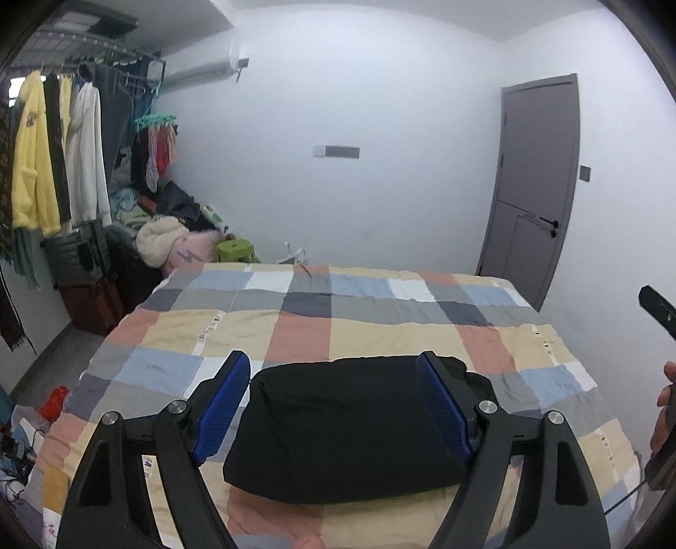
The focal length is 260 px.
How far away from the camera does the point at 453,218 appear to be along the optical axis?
2.033 meters

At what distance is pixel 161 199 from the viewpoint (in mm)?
1645

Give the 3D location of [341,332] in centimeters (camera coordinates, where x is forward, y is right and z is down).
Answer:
(83.7, 3.0, 15.7)

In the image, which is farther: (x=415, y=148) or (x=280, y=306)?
(x=415, y=148)

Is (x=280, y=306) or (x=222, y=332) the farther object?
(x=280, y=306)

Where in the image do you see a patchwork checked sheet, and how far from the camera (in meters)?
(295, 329), 0.837 meters

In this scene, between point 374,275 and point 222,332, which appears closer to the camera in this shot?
point 222,332

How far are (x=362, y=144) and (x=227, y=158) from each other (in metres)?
1.065

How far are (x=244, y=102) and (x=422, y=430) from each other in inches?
87.15

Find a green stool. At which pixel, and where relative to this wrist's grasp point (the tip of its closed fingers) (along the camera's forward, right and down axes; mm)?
[235, 251], offset (1680, -710, -267)

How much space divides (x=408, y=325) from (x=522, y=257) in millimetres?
1404

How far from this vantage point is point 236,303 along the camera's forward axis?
933 millimetres

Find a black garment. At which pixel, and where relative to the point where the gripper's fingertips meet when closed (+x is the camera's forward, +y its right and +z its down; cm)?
(351, 427), offset (22.6, 3.0, 18.5)

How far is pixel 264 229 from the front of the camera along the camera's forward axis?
82.00 inches

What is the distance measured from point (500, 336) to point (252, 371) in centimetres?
85.1

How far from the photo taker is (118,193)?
1401mm

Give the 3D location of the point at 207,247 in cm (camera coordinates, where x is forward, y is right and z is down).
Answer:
(178.5, -93.5, -26.9)

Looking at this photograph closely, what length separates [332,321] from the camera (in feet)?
2.904

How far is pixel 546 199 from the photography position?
4.098 ft

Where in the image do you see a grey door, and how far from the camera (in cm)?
[537,189], 133.9 cm

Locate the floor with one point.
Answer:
(53,364)

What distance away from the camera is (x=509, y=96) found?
1372 millimetres
